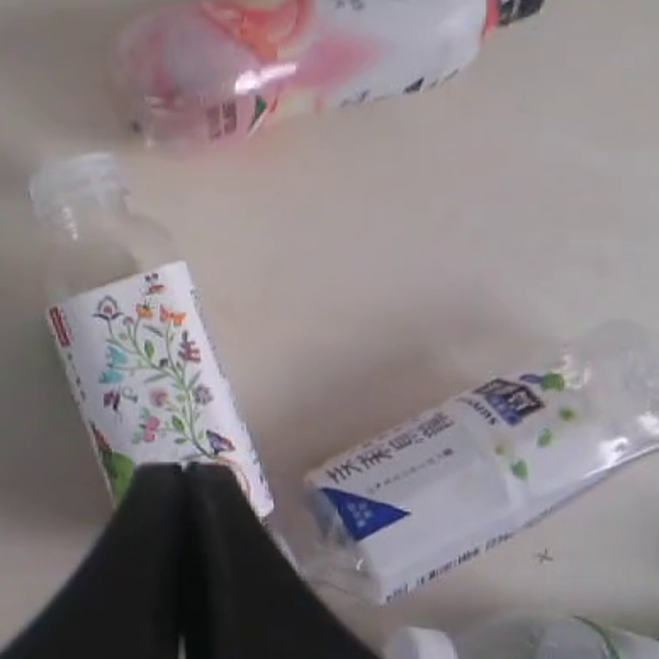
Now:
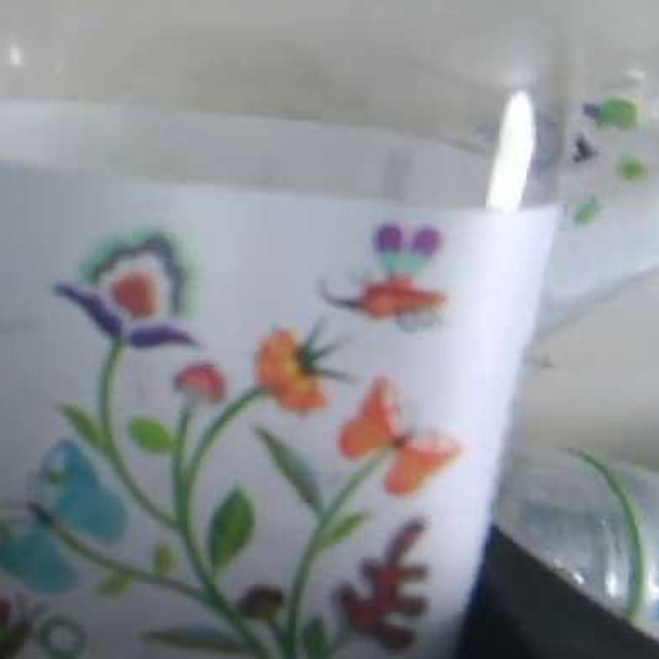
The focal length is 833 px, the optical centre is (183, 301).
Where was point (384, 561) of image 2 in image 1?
moved
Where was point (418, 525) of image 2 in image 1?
moved
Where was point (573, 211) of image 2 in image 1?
[537, 441]
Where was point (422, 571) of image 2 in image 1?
moved
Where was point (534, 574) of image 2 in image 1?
on the gripper
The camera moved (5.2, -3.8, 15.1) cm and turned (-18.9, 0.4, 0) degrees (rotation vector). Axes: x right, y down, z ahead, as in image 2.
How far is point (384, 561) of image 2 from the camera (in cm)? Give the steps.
Same point in image 1: it moved, so can't triangulate
Depth by eye ≈ 7.2 cm
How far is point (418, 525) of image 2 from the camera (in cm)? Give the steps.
Same point in image 1: it moved, so can't triangulate
Depth by eye ≈ 7.2 cm
